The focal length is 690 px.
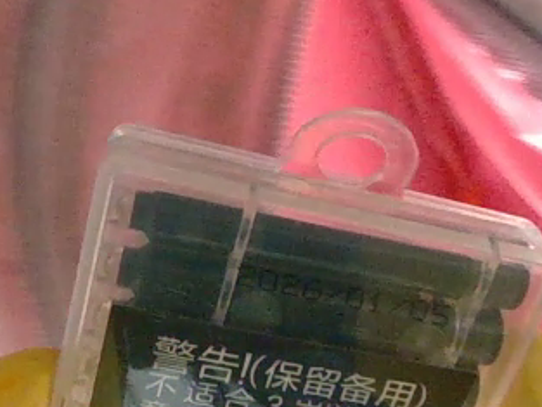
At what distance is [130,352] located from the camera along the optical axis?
3.11 inches

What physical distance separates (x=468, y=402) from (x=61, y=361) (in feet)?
0.154

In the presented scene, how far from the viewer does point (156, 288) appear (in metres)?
0.077

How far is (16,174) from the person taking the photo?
0.192 metres

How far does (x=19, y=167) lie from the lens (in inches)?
7.53

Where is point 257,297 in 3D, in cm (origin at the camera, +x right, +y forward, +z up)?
(-0.2, 7.8, -1.0)

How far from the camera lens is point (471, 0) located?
0.113m

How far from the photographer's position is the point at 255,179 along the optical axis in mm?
78

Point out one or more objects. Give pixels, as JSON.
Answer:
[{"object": "clear plastic battery case", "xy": [298, 350]}]

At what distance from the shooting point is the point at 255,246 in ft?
0.249

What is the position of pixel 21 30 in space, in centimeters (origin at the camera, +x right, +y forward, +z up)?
(-7.0, 18.5, 4.9)

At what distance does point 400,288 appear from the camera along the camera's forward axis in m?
0.079

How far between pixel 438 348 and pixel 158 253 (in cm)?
3.4
